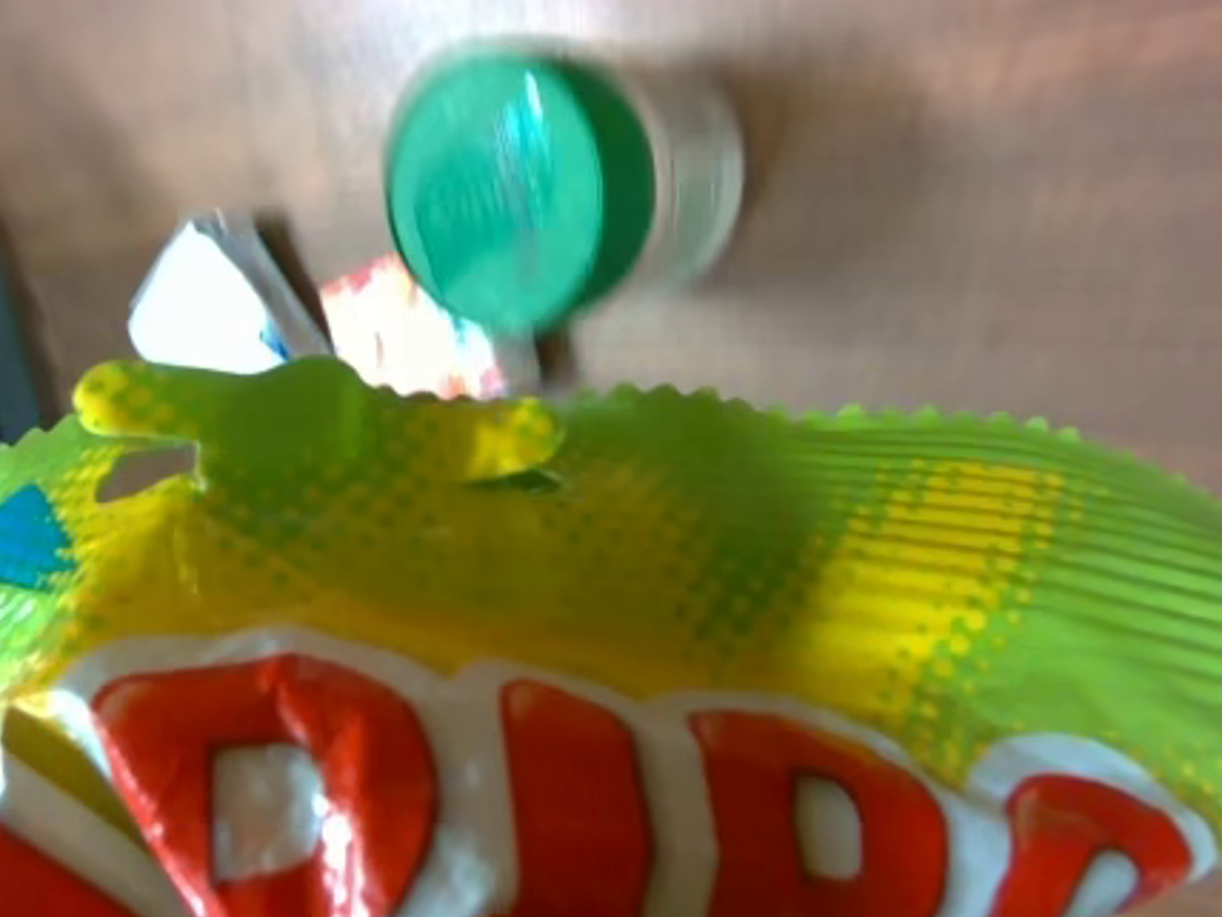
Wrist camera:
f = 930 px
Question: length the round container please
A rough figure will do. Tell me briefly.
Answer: Probably 10 cm.

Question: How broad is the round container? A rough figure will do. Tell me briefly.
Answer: I'd estimate 6 cm.

